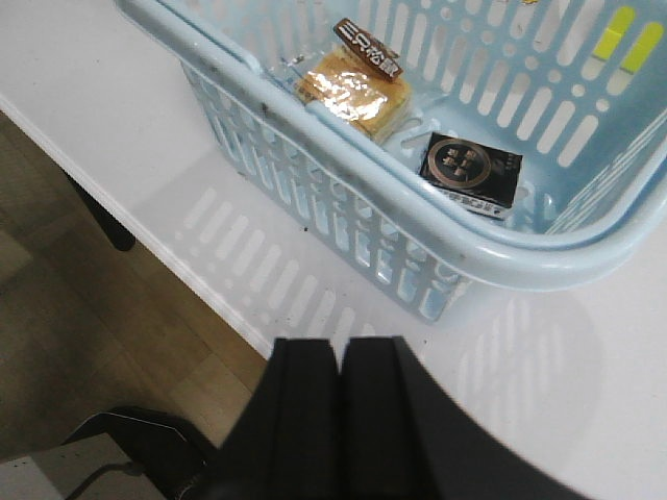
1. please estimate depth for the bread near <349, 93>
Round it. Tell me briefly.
41 cm from the camera.
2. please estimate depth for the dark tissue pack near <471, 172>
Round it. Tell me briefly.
39 cm from the camera.
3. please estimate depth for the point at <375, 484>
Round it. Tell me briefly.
7 cm from the camera.
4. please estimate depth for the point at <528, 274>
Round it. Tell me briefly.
19 cm from the camera.
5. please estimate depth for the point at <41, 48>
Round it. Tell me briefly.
50 cm from the camera.
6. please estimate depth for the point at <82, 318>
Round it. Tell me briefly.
115 cm from the camera.
